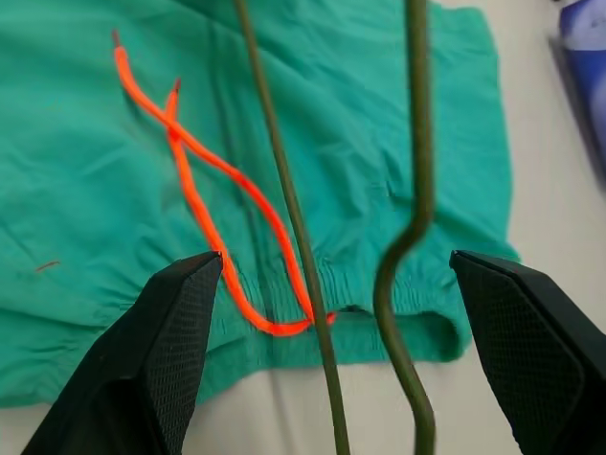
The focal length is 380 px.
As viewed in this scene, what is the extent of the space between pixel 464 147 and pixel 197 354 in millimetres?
300

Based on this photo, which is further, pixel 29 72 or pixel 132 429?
pixel 29 72

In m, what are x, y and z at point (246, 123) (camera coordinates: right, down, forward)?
(-0.032, -0.059, 0.214)

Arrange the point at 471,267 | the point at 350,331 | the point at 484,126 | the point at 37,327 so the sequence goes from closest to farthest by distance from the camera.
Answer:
the point at 471,267 < the point at 37,327 < the point at 350,331 < the point at 484,126

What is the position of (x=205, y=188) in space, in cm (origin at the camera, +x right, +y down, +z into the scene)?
(-4.9, -2.0, 19.0)

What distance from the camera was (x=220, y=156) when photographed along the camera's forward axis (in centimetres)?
20.1

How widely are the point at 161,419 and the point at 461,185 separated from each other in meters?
0.282

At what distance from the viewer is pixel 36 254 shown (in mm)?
142

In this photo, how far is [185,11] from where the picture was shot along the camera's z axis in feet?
0.692

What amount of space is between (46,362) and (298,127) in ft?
0.543

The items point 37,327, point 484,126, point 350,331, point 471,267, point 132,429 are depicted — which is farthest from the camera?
point 484,126

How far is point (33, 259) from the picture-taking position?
0.142m

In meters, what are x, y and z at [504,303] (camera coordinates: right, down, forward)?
(0.041, 0.016, 0.078)

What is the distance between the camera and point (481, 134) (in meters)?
0.336

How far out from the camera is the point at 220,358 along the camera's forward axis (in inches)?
6.71

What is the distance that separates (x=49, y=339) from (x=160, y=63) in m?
0.146

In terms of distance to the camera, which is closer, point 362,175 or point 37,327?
point 37,327

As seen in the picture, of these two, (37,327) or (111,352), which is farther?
(37,327)

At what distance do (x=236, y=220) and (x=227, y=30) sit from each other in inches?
4.67

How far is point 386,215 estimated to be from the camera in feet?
0.792

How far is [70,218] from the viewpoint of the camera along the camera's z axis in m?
0.150

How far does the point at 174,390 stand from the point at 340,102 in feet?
0.716

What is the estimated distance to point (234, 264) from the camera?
18.2cm
